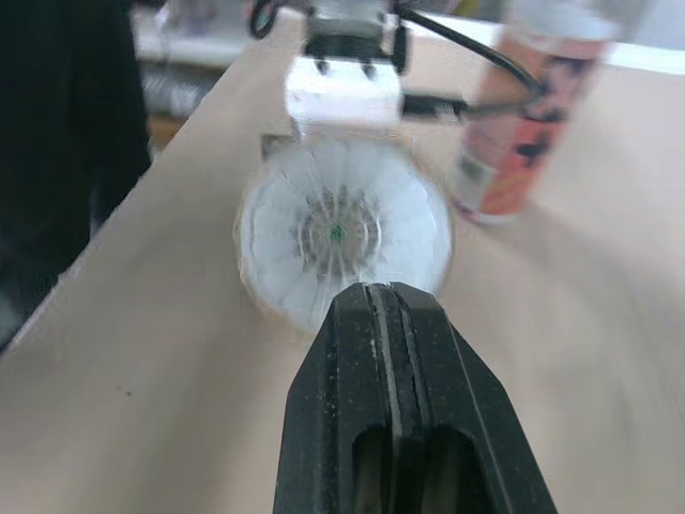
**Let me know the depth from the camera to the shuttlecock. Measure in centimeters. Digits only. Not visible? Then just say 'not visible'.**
17.1

